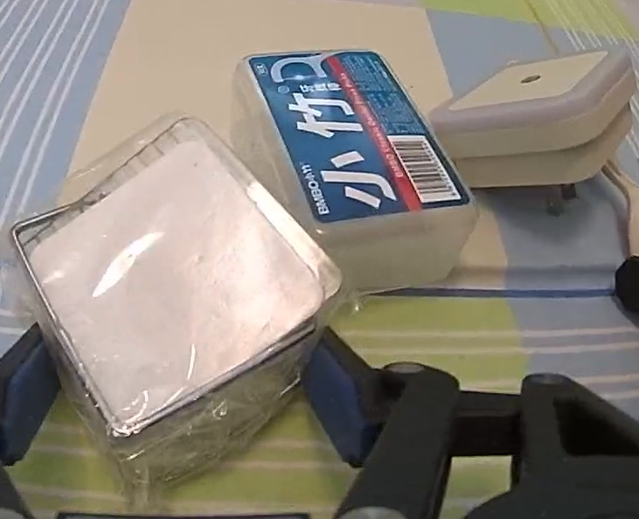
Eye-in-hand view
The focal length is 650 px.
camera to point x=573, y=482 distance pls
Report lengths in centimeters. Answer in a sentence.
Point x=573, y=482 lies at roughly 7.2cm from the camera.
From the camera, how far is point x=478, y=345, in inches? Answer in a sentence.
From the lens, point x=478, y=345 is about 7.4in away.
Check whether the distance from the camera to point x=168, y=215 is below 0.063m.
No
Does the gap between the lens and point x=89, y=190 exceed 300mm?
No
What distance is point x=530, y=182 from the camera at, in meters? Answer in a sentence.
From where the picture was taken, point x=530, y=182 is about 0.201m away.
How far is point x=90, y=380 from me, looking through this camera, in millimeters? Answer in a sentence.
From where the picture was taken, point x=90, y=380 is about 127mm away.
